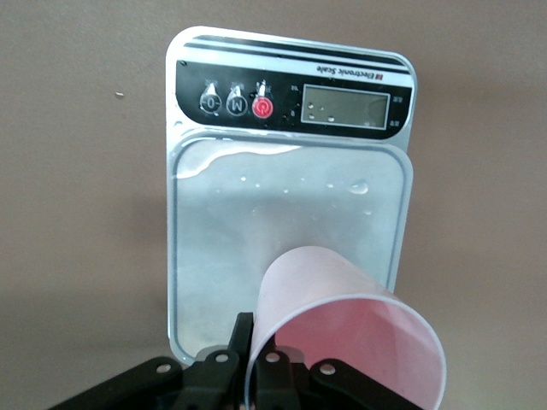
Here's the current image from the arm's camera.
From the cup @ 343,332, how far is the wet scale plate @ 257,222? (in mm) Tell me briefly.
approx 80 millimeters
From pixel 13,310, how far is pixel 181,315? (in mm) Tell me briefly.
approx 116 millimeters
From pixel 189,224, how far is pixel 391,369? (in mm) Tell me briefly.
approx 127 millimeters
From pixel 100,166, how far is pixel 344,280? (in mm) Tell me briefly.
approx 162 millimeters
The cup @ 343,332 is how far from the camera? (in mm) Tell me briefly.
About 190 millimeters from the camera.
Between pixel 185,389 and pixel 189,224, which is further from where the shot was taken? Tell me briefly.
It would be pixel 189,224.
